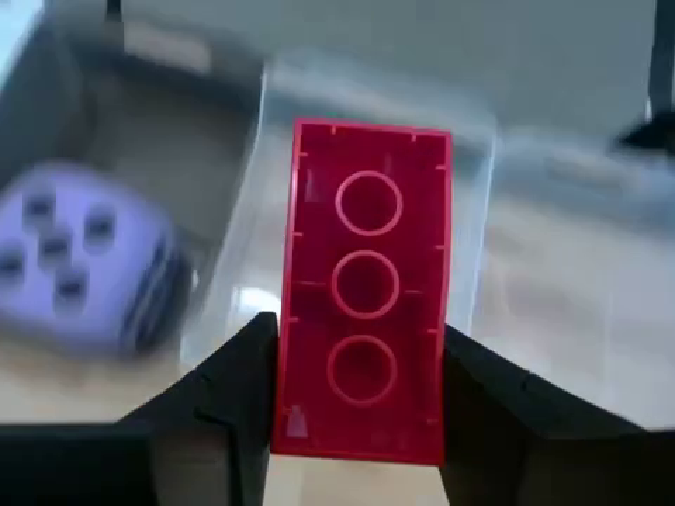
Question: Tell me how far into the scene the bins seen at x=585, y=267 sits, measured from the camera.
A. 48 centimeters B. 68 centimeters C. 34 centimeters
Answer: C.

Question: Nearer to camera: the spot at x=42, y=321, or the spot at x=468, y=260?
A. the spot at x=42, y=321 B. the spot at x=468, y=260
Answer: A.

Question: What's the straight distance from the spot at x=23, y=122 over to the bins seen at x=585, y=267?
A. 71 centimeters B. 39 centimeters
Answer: B.

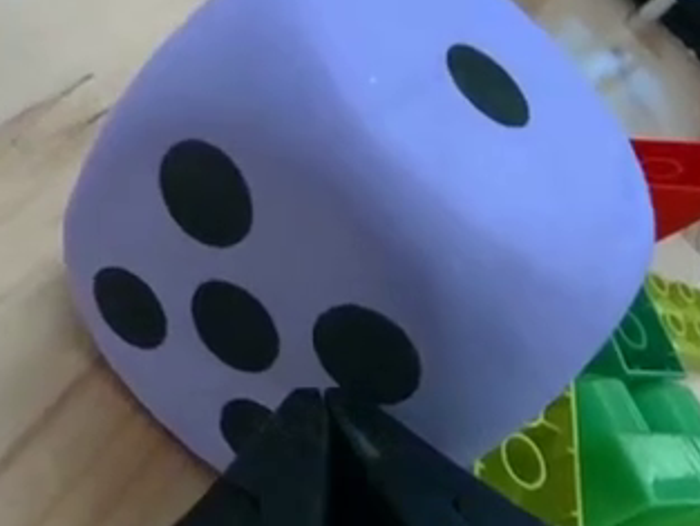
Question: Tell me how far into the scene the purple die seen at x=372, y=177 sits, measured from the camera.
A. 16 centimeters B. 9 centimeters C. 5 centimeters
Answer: B.

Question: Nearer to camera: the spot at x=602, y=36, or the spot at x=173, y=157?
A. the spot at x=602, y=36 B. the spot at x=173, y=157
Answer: B.

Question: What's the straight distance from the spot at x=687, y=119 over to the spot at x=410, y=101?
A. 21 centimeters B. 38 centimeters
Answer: B.

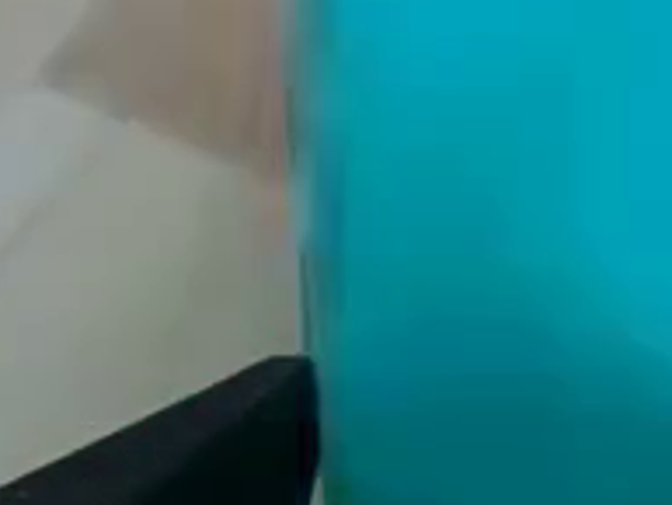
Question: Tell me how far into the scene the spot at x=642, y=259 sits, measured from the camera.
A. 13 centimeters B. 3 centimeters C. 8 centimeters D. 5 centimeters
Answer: C.

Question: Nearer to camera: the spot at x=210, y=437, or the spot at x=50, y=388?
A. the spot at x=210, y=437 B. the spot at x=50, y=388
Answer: A.

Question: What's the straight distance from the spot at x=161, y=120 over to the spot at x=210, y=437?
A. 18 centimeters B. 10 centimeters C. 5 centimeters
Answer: B.

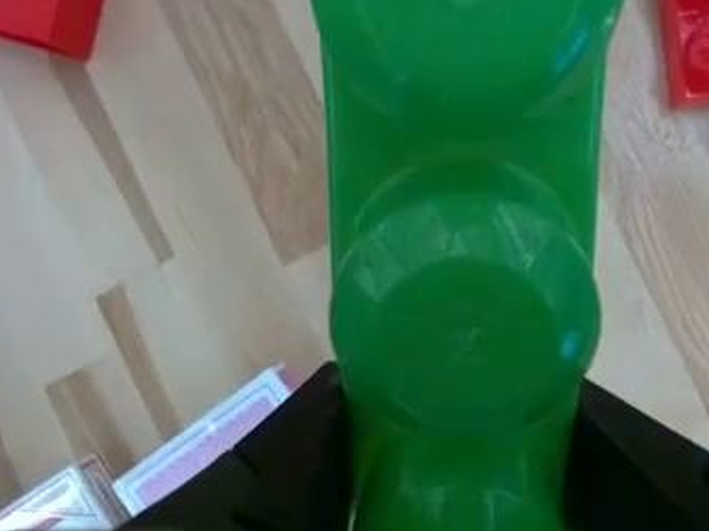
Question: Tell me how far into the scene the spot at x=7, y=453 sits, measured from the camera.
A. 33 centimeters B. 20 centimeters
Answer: A.

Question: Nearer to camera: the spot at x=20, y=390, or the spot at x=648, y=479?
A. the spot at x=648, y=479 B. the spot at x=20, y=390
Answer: A.

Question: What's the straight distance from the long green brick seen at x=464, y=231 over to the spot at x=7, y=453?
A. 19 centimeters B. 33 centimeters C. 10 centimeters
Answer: B.

